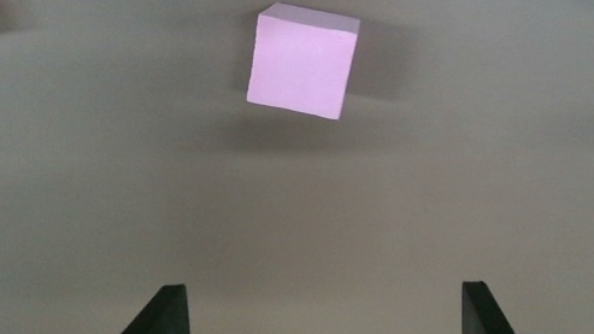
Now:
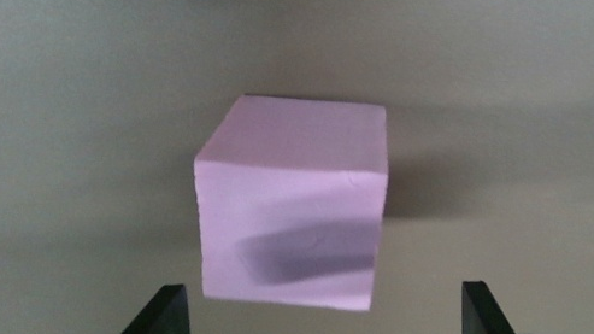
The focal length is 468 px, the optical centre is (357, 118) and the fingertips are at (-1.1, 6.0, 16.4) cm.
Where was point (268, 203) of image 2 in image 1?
[292, 43]
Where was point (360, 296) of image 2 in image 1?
[334, 108]
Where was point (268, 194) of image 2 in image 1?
[292, 38]
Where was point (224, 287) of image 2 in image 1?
[259, 95]
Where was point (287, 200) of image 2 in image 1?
[302, 43]
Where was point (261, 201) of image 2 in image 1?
[289, 41]
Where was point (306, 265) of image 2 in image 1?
[307, 84]
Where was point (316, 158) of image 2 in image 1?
[320, 25]
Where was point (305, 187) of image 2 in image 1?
[313, 36]
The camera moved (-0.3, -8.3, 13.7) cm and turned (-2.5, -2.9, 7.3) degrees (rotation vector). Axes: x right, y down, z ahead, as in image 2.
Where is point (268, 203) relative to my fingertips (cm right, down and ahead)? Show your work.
Same point in image 1: (292, 43)
Lens distortion: small
Corrected for the turn = (292, 43) rotated by (2.5, 2.9, -7.3) degrees = (305, 30)
Shift in y = 30 − 203 = -173 px
Pixels from centre = 30 − 118 = -88 px
Depth = (focal length × move down − pixels from centre × move ahead) ÷ shift = (468 × (-8.3) − (-88) × 13.7) ÷ (-173) = (-3884.4 − (-1205.6)) ÷ (-173) = -2678.8 ÷ (-173) = 15.5 cm
Right of the camera = (x − centre x) × depth ÷ focal length = (268 − 357) × 15.5 ÷ 468 = -2.9 cm
Down from the camera = (y − centre y) × depth ÷ focal length = (203 − 118) × 15.5 ÷ 468 = 2.8 cm
Offset = (right, down, depth) − fingertips = (-2.9, 2.8, 15.5) − (-1.1, 6.0, 16.4) = (-1.8, -3.2, -0.9) cm
Would the fingertips close on that exact spot? no
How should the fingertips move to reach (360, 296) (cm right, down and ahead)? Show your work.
Same point in image 1: (334, 108)
Lens distortion: small
Corrected for the turn = (334, 108) rotated by (2.5, 2.9, -7.3) degrees = (355, 89)
Shift in y = 89 − 296 = -207 px
Pixels from centre = 89 − 118 = -29 px
Depth = (focal length × move down − pixels from centre × move ahead) ÷ shift = (468 × (-8.3) − (-29) × 13.7) ÷ (-207) = (-3884.4 − (-397.3)) ÷ (-207) = -3487.1 ÷ (-207) = 16.8 cm
Right of the camera = (x − centre x) × depth ÷ focal length = (360 − 357) × 16.8 ÷ 468 = 0.1 cm
Down from the camera = (y − centre y) × depth ÷ focal length = (296 − 118) × 16.8 ÷ 468 = 6.4 cm
Offset = (right, down, depth) − fingertips = (0.1, 6.4, 16.8) − (-1.1, 6.0, 16.4) = (1.2, 0.4, 0.4) cm
Would the fingertips close on that exact spot? yes
